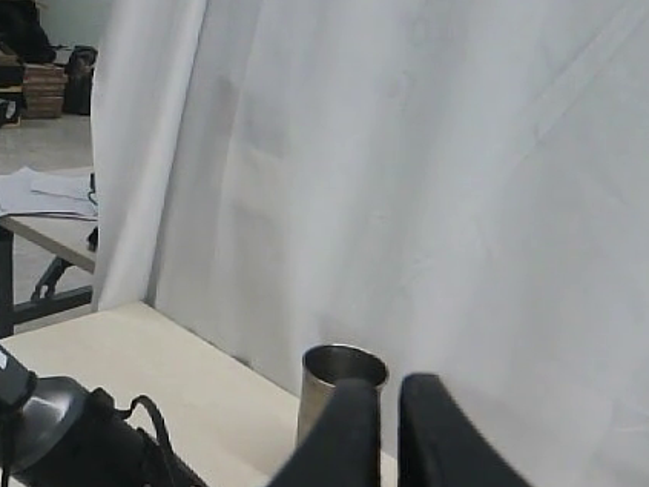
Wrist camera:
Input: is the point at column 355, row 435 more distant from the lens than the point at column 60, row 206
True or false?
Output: False.
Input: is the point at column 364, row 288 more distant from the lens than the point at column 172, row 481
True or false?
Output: True.
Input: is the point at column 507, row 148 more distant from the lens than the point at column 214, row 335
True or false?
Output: False.
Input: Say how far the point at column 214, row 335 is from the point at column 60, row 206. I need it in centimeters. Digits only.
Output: 55
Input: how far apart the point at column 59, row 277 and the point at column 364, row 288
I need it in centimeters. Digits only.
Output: 102
